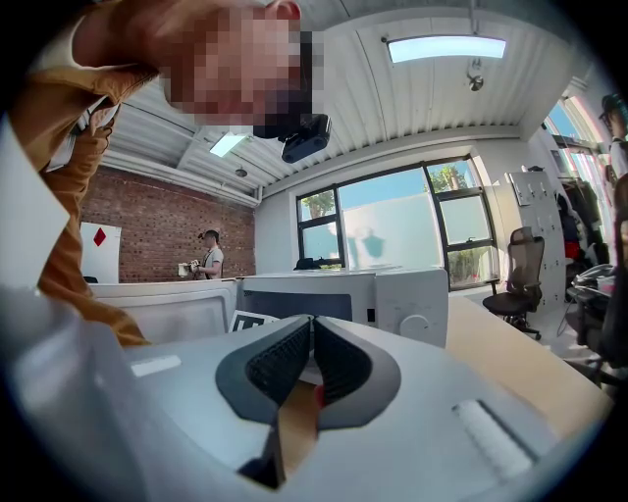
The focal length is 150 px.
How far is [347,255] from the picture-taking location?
2.566 m

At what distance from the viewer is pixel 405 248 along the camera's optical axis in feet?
6.953

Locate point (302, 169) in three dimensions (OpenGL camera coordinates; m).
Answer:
(-0.240, 1.503, -2.642)

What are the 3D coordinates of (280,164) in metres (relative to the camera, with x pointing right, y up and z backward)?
(-0.627, 1.490, -2.413)

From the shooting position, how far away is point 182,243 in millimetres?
1972

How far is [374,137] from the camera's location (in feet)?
6.174

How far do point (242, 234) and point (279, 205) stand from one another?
1034 mm

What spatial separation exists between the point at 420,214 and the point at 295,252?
2308 millimetres

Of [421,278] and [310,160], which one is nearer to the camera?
[421,278]

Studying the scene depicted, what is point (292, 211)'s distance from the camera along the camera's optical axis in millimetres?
2998

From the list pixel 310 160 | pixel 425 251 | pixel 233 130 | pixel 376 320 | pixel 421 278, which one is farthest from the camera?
pixel 310 160

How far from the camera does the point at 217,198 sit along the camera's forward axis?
2.586 m

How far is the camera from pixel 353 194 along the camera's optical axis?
2.593 metres

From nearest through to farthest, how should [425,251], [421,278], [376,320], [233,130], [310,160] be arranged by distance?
[421,278] → [376,320] → [233,130] → [425,251] → [310,160]

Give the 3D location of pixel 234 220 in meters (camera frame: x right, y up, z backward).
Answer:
(-1.734, 0.586, -2.912)

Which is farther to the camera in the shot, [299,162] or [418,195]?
[299,162]

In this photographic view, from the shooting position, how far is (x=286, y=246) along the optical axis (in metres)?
2.891

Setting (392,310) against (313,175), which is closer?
(392,310)

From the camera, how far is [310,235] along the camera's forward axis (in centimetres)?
297.0

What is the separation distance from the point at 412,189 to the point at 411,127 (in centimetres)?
96.8

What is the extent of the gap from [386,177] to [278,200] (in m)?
2.192

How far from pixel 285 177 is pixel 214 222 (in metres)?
1.661

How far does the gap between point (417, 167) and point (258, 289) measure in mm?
2897
